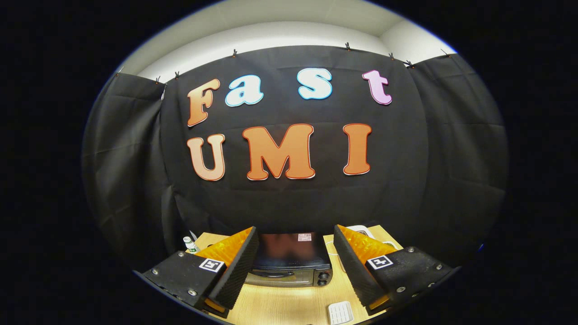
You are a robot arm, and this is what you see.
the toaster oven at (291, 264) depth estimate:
0.33 metres
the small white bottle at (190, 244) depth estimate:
0.40 metres
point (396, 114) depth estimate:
0.67 metres
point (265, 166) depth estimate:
0.72 metres
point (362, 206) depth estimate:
0.75 metres
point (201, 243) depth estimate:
0.63 metres
